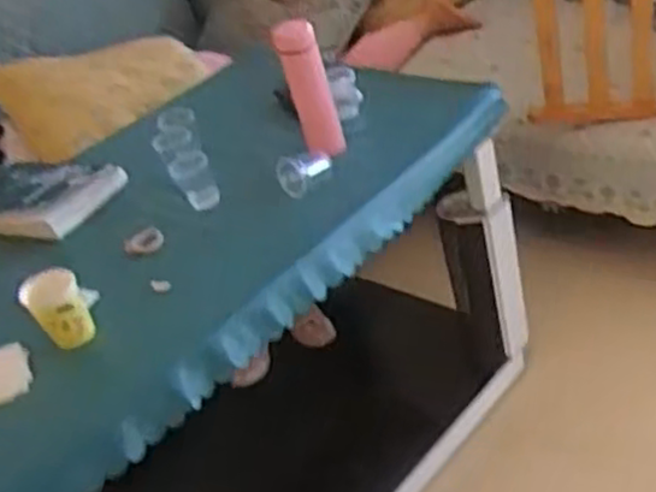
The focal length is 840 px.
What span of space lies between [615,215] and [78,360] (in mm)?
1360

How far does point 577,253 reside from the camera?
206.2cm

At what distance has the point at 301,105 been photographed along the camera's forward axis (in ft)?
5.014

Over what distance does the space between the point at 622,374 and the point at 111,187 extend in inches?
48.59

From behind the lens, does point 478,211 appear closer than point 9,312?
No

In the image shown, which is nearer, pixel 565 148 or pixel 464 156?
pixel 464 156

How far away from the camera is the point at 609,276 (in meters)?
2.023

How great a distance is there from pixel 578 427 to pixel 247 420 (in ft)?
2.741

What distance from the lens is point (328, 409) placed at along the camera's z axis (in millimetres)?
2168

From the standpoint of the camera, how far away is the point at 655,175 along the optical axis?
1.971m

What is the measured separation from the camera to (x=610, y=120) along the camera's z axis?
201.0 centimetres

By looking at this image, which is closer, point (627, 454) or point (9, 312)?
point (9, 312)

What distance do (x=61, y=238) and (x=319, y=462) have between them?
0.897 metres

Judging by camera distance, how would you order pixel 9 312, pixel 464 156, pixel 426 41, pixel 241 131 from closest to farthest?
pixel 9 312, pixel 464 156, pixel 241 131, pixel 426 41

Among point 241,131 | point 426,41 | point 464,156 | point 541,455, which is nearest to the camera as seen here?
point 464,156

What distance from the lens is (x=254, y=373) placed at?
216.0 centimetres

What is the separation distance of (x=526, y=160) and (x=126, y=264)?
1.118 meters

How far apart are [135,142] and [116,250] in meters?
0.325

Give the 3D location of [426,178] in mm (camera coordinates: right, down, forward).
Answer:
(176, -118, 1482)

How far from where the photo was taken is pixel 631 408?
1988 mm

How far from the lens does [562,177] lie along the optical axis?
7.036 feet

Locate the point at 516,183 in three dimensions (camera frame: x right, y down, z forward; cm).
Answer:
(51.9, -17.4, 227.4)

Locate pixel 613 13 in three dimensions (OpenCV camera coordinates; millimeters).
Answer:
(656, -537, 1896)
